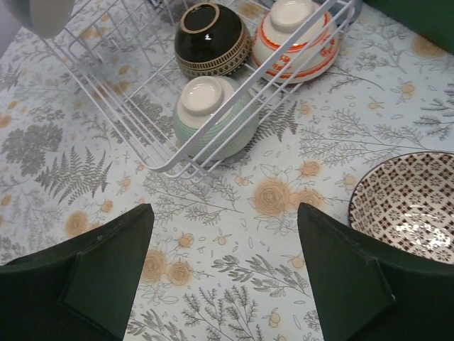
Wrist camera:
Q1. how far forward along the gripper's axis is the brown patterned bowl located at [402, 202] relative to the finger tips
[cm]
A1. 6.6 centimeters.

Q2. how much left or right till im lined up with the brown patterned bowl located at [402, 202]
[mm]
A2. Right: 166 millimeters.

